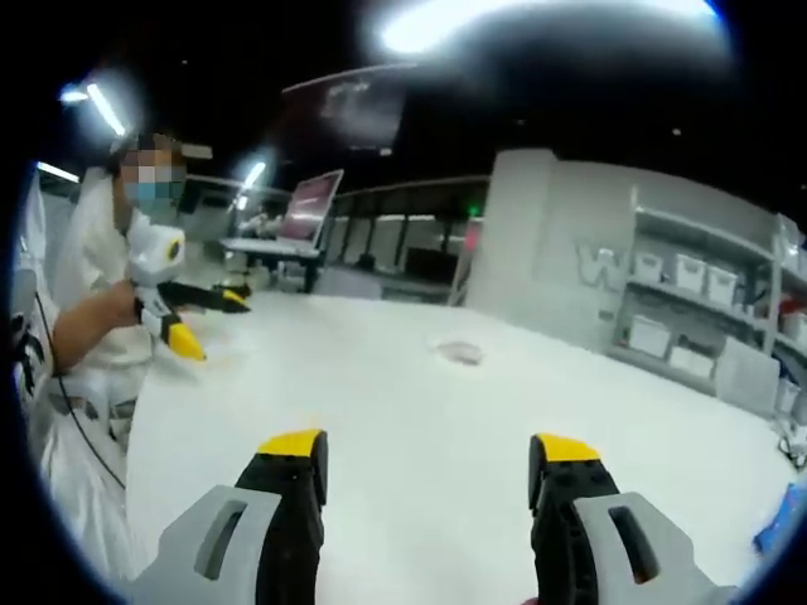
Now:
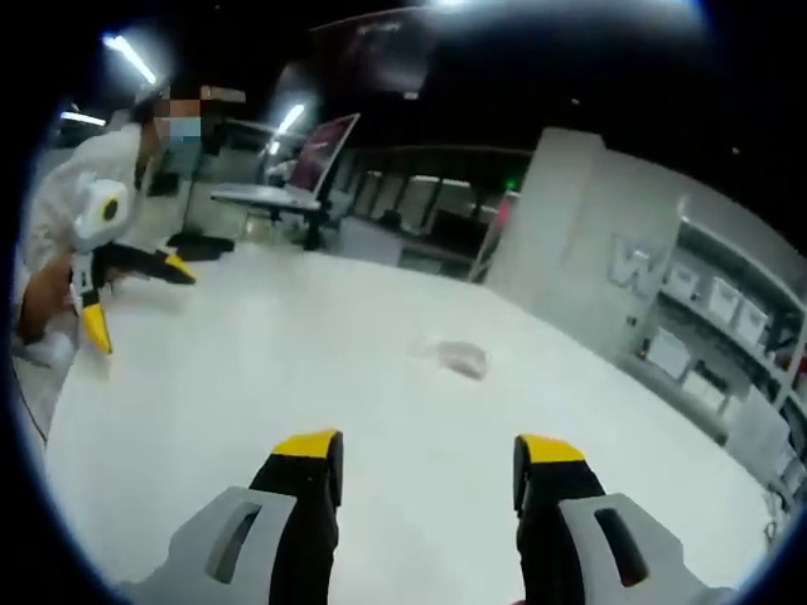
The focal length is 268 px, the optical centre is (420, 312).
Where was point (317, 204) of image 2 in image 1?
[316, 252]
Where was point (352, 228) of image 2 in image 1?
[331, 275]
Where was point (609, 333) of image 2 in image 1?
[589, 330]
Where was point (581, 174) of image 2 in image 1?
[538, 188]
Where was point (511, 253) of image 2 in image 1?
[484, 276]
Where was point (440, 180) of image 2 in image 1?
[406, 218]
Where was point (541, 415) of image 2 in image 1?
[531, 383]
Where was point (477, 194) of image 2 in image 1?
[443, 225]
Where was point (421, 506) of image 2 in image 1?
[461, 430]
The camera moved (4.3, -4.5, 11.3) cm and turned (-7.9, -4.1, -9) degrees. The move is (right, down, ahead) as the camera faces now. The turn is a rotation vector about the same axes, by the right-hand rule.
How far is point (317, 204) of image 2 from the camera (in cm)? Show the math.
Match in image 1: (316, 252)
Lens distortion: too large to triangulate
Depth ≈ 57.8 cm
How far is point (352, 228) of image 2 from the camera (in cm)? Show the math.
Match in image 1: (331, 275)
Lens distortion: small
With the camera's turn undone = (331, 275) rotated by (7.9, 4.1, 9) degrees = (359, 225)
Disparity in x = 359 - 352 = 7 px, too small to triangulate
Depth ≈ 271.9 cm
